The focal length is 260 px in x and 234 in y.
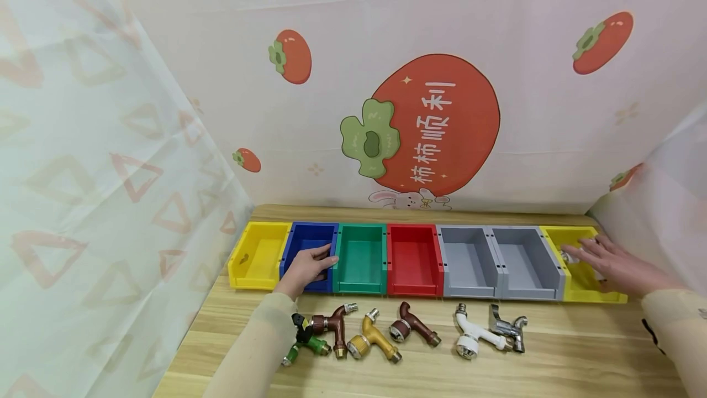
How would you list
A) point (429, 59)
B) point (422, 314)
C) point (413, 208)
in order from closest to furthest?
point (429, 59) → point (422, 314) → point (413, 208)

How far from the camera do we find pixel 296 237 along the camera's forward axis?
663 mm

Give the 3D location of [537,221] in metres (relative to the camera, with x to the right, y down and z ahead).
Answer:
(0.476, 0.068, 0.698)

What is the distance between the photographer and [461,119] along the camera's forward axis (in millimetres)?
531

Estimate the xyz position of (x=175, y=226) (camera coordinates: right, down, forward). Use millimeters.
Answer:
(-391, 65, 551)

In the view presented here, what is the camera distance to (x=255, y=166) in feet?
2.270

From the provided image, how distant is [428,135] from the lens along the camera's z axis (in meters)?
0.578

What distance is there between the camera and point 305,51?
441mm

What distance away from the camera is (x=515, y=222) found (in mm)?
688

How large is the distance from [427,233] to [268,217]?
1.540 feet

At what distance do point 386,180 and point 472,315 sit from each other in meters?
0.402

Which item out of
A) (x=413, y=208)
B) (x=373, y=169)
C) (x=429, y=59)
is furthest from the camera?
(x=413, y=208)

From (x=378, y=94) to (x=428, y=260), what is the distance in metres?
0.453

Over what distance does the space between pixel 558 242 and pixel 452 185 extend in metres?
0.271

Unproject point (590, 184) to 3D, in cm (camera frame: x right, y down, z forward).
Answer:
(56.7, -3.8, 63.9)

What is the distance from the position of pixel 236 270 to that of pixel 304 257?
195mm

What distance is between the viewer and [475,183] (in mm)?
655

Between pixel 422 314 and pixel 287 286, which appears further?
pixel 422 314

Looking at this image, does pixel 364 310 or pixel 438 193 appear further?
pixel 438 193

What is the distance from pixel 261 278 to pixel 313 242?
0.163 meters

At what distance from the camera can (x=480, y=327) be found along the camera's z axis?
0.527m

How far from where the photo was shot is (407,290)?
0.576 meters
